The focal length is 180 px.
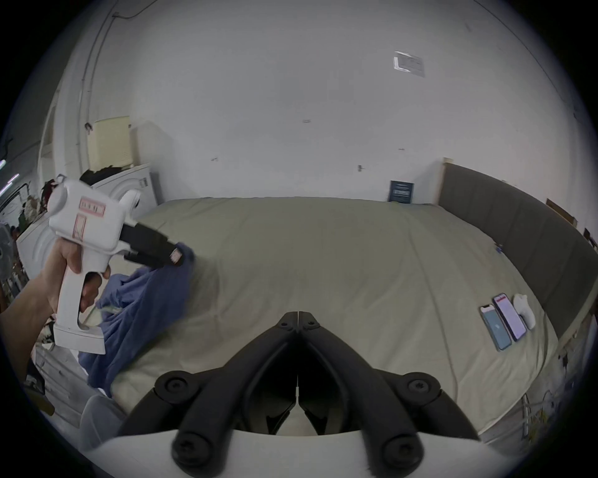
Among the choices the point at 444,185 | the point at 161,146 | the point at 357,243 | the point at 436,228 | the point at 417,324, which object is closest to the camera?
the point at 417,324

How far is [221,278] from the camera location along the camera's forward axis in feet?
1.38

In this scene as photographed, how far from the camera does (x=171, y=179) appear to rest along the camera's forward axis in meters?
1.17

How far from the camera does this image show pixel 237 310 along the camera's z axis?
34.1 centimetres

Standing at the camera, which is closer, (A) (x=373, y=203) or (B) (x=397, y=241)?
(B) (x=397, y=241)

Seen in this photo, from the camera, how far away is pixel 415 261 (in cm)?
46.1

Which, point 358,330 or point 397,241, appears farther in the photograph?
point 397,241

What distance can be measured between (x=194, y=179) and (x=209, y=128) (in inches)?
16.03

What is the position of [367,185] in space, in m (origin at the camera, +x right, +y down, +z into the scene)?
(0.443, -0.347, 1.063)

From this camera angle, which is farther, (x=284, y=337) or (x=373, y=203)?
(x=373, y=203)

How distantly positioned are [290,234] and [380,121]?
91.1 centimetres

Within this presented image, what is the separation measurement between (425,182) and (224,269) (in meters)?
1.29

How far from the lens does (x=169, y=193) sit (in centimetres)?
122.7

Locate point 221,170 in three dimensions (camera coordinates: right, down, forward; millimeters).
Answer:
(-545, -482, 1107)

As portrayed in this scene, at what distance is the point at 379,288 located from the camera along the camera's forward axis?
1.273 feet

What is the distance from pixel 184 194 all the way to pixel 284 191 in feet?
2.76

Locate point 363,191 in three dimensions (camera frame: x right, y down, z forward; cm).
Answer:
(41.8, -31.1, 108.5)

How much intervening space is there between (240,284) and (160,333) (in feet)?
0.74

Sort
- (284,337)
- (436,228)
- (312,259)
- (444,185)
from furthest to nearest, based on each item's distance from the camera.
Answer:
(444,185) → (436,228) → (312,259) → (284,337)

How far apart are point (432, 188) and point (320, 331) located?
4.475 feet

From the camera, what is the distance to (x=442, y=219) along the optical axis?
0.72 meters

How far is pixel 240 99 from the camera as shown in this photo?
2.816 ft

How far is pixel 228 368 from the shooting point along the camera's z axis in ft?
0.18
